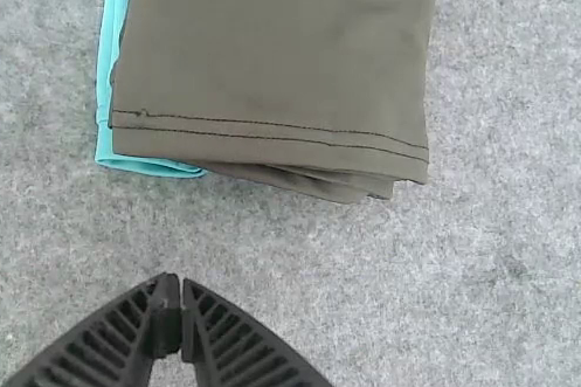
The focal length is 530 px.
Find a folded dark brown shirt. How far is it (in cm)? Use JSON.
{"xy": [277, 29], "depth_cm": 24.0}
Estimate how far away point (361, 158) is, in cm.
23.9
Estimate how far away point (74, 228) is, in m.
0.253
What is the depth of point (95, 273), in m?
0.253
